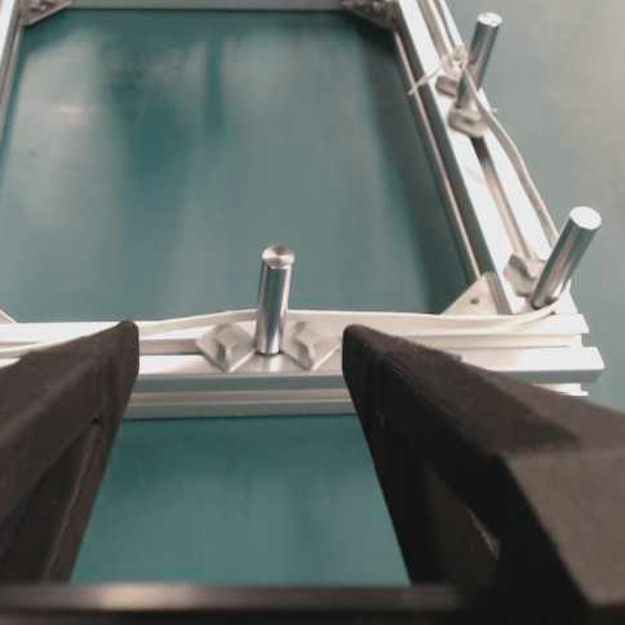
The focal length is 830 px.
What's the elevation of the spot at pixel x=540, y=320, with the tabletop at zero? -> 1.2 in.
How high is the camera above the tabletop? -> 11.8 in.
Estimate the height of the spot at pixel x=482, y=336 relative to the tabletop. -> 1.2 in.
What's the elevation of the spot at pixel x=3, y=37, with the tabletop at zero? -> 1.0 in.
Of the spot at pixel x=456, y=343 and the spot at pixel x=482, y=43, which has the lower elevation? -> The spot at pixel x=456, y=343.
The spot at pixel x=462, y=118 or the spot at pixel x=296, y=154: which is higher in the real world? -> The spot at pixel x=462, y=118.
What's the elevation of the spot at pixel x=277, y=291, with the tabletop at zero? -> 2.7 in.
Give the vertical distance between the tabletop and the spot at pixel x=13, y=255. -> 0.0 in.
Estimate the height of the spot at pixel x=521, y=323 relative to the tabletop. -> 1.2 in.
